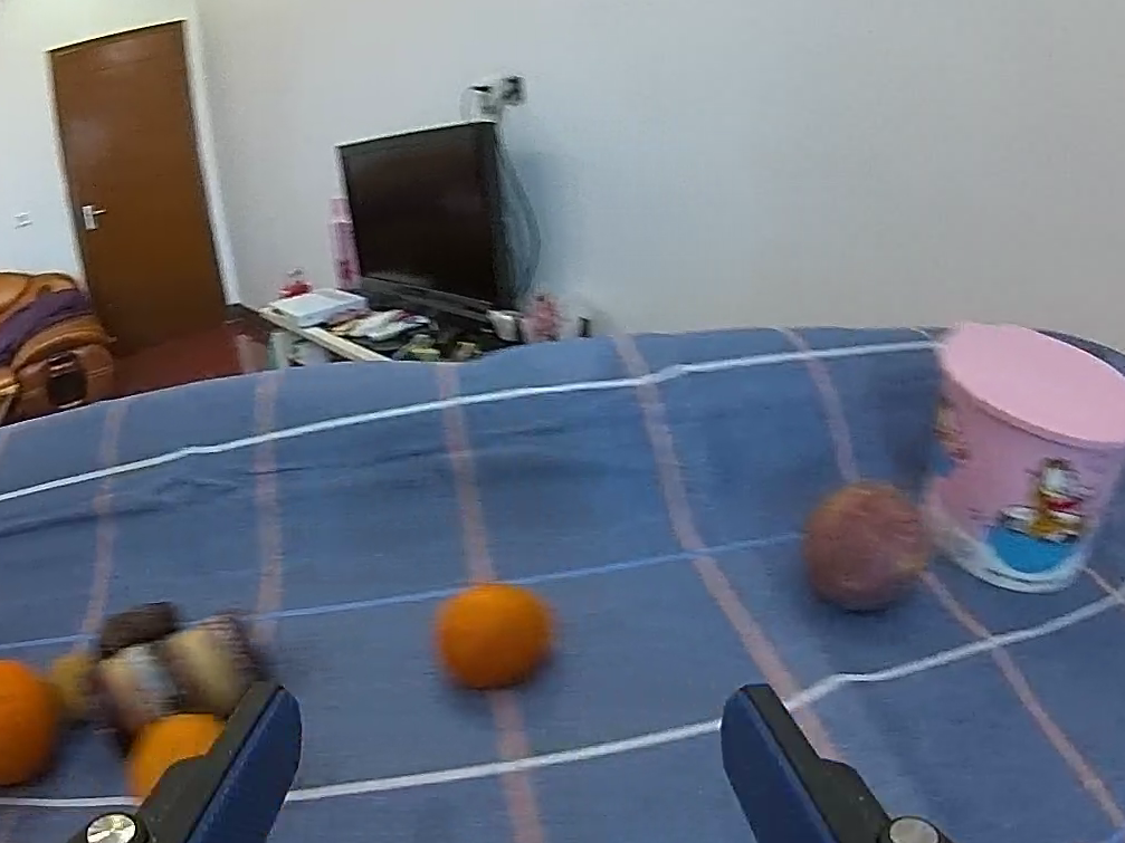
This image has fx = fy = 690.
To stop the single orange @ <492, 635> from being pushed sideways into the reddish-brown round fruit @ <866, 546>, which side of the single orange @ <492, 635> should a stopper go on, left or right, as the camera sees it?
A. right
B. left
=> A. right
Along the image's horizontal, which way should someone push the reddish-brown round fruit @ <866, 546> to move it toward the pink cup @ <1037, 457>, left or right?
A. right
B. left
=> A. right
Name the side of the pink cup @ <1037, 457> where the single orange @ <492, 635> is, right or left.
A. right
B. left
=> B. left
